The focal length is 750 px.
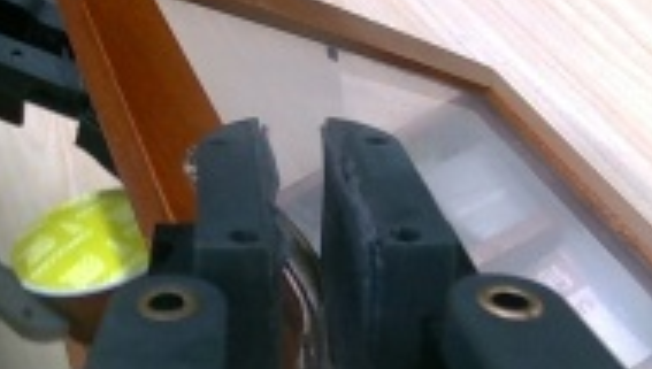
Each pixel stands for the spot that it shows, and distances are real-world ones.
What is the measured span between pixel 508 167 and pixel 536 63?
109 millimetres

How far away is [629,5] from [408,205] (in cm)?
34.9

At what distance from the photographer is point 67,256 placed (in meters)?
0.205

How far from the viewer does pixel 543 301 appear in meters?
0.074

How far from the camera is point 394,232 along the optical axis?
8.2 centimetres

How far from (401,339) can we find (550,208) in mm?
214

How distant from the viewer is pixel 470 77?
0.328 metres

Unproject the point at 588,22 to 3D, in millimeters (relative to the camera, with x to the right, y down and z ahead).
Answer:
(130, -82, 392)

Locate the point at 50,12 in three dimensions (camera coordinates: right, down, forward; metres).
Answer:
(-0.090, -0.056, 0.232)

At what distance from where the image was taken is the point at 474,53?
0.397 metres

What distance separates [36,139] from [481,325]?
0.416 m

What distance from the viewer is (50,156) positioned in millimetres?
429

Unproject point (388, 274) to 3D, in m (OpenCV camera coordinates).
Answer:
(0.006, 0.009, 0.081)

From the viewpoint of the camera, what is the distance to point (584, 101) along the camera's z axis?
366 mm

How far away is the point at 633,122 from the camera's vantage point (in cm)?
35.3

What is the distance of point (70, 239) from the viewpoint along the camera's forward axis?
0.208 m
